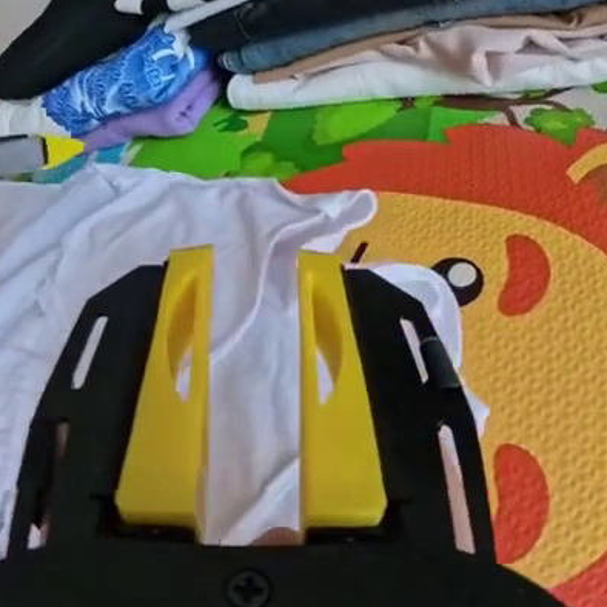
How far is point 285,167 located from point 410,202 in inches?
6.75

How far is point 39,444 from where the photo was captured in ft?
0.214

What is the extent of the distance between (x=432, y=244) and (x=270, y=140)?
0.279 meters

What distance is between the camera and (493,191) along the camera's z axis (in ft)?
1.226

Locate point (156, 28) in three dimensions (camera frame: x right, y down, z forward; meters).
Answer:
(-0.199, -0.383, 0.501)

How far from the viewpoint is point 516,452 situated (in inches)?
10.31

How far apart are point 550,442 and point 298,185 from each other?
1.169ft

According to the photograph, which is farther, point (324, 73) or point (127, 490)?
point (324, 73)

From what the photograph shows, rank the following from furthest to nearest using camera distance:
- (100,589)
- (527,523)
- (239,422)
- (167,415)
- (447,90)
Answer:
(447,90) > (239,422) > (527,523) > (167,415) > (100,589)

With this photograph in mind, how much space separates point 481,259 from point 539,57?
24.0 centimetres

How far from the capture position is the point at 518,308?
0.310 meters

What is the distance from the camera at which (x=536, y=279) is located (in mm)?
316

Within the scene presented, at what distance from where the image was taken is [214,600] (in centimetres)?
4.7

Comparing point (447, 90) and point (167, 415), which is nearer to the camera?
point (167, 415)

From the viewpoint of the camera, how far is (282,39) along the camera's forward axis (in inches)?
18.67

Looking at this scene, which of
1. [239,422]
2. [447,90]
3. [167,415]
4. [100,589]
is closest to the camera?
[100,589]

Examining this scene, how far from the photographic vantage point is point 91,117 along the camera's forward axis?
22.77 inches

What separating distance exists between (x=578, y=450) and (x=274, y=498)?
0.681ft

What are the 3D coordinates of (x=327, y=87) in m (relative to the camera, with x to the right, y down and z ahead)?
(0.036, -0.275, 0.510)

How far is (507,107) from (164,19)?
46.8cm

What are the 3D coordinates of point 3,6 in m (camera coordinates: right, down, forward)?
(-0.892, -0.890, 0.900)

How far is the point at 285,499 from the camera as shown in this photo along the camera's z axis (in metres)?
0.291

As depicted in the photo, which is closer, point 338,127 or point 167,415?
point 167,415
